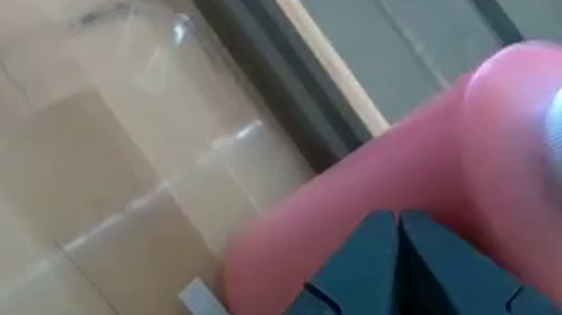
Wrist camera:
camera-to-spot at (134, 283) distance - 20.8 cm
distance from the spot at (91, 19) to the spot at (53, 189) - 6.5 cm
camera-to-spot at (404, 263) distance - 9.0 cm
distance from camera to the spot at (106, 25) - 23.2 cm
